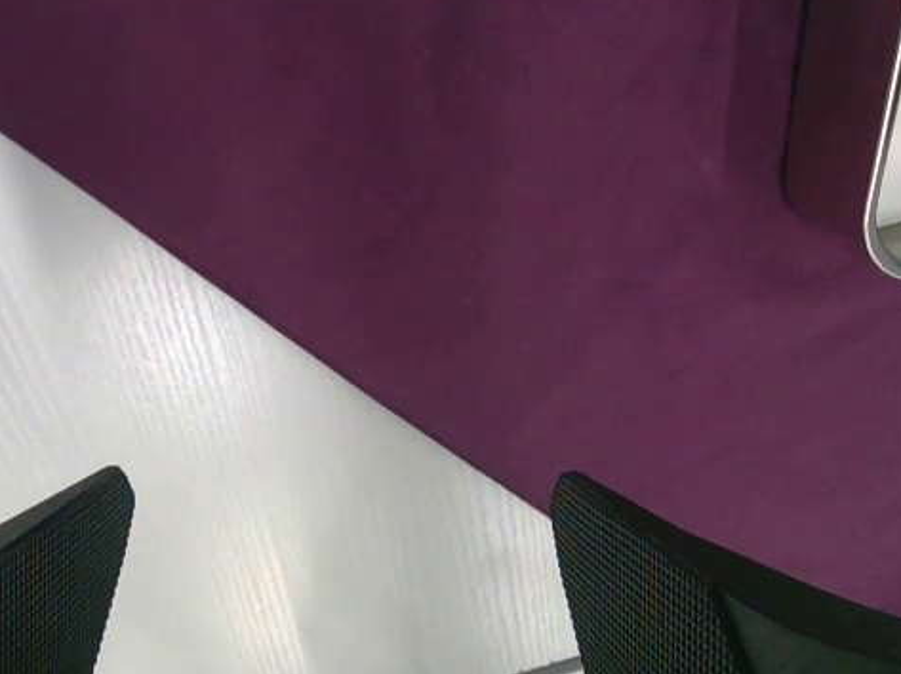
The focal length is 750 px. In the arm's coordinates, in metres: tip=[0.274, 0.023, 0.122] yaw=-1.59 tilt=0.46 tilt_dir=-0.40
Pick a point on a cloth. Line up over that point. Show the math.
Cloth: at (479, 157)
Spot straight below the gripper: (282, 309)
Offset right in the image ≈ 0.065 m
Offset up in the image ≈ 0.048 m
Image right, in the arm's axes = (cos(yaw), sin(yaw)) = (cos(-1.59), sin(-1.59)) = (-0.019, -1.000)
Image up, in the arm's axes = (-sin(yaw), cos(yaw)) = (1.000, -0.019)
Move = offset right · image right + offset up · image up = 0.065 · (-0.019, -1.000) + 0.048 · (1.000, -0.019) = (0.047, -0.066) m
Goal = tip + move = (0.274, 0.023) + (0.047, -0.066) = (0.321, -0.043) m
Distance to move = √(0.047² + (-0.066)²) = 0.081 m
Lined up before moving (within 0.02 m)? 0.081 ≥ 0.02, so no
